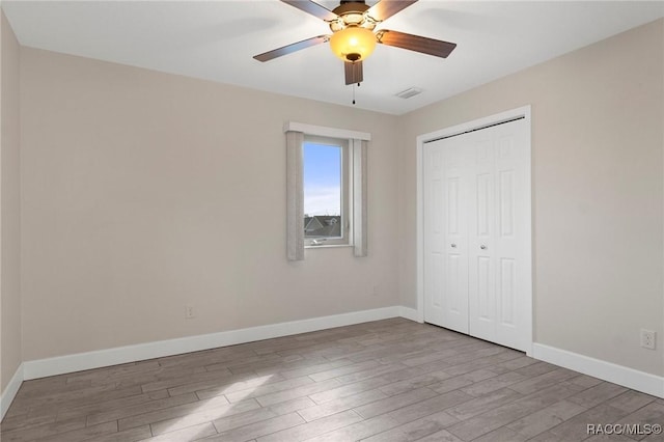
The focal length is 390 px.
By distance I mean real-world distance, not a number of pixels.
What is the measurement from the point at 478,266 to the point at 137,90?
145 inches

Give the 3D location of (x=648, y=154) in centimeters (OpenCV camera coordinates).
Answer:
(222, -47, 273)

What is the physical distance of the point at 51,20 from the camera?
266 cm

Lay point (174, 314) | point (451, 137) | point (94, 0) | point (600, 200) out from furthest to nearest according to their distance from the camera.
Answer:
point (451, 137) → point (174, 314) → point (600, 200) → point (94, 0)

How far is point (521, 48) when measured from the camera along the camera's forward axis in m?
3.13

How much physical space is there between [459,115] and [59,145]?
3.77 m

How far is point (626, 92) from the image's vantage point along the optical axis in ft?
9.36

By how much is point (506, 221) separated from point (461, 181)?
703 millimetres

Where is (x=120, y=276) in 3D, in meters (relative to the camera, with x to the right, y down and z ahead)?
(-1.82, 0.48, 3.37)

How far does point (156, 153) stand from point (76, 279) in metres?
1.25

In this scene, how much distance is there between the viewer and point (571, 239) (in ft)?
10.4

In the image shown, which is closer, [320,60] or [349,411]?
[349,411]

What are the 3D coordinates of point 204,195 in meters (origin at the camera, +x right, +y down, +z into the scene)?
(-1.23, -0.25, 3.76)

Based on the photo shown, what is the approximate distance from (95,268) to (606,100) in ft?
14.1

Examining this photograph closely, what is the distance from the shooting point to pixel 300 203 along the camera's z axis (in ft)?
13.9

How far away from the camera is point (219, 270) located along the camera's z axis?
382 cm

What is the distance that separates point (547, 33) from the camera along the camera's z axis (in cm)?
289

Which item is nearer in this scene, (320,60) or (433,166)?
(320,60)

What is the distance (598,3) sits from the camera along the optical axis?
2.49m

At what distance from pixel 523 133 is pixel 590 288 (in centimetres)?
145

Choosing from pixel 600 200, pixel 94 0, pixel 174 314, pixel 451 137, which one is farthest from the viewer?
pixel 451 137

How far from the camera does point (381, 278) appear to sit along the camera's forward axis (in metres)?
4.88

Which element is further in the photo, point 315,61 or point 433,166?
point 433,166
